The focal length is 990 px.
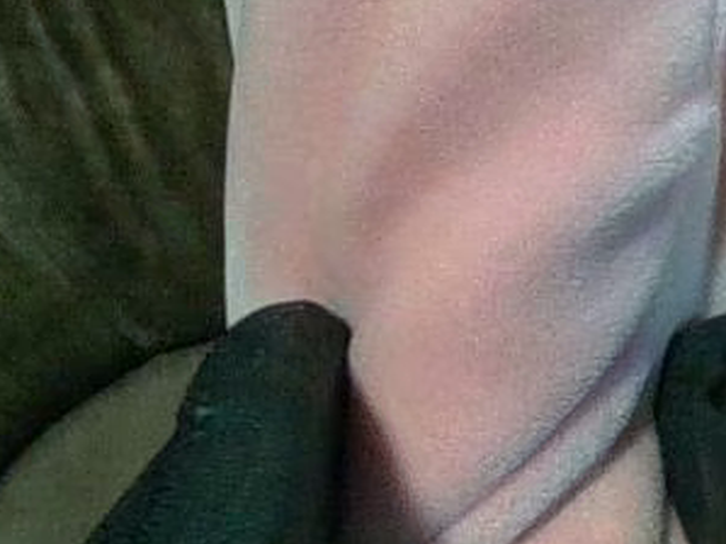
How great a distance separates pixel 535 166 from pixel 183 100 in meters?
0.486

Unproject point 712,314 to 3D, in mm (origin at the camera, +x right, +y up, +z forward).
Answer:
(34, -4, 95)

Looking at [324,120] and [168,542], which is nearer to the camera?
[168,542]

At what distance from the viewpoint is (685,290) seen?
3.53 inches

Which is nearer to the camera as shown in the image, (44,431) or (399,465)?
(399,465)

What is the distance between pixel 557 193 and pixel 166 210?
1.700 ft

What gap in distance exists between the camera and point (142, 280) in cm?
61.4

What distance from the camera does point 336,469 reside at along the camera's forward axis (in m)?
0.077

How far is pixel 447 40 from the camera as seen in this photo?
84 mm

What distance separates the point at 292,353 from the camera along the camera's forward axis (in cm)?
8.2

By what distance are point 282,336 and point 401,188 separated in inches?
0.67

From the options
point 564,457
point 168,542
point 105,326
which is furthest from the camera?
point 105,326

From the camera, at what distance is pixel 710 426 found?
0.080 meters

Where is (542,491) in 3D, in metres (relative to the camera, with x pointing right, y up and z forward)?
(0.016, -0.019, 0.085)

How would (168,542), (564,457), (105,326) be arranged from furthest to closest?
(105,326) → (564,457) → (168,542)

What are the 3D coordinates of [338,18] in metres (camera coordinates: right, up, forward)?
(-0.002, 0.024, 0.092)

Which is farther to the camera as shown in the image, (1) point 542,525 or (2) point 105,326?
(2) point 105,326

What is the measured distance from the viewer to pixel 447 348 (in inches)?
3.27

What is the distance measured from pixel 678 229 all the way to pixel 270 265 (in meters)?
0.043

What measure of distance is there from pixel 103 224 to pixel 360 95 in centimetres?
51.9

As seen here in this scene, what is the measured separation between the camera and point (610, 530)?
85mm

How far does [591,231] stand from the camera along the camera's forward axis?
82mm
